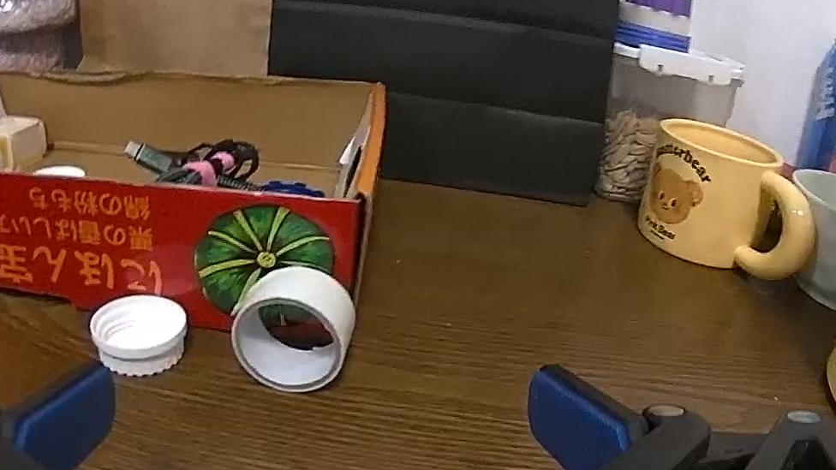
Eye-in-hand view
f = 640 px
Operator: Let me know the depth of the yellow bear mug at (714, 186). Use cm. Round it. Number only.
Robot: 35
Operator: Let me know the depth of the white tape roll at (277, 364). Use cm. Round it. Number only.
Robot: 25
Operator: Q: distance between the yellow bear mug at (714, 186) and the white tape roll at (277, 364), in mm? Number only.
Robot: 295
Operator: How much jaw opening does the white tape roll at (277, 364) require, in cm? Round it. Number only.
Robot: 5
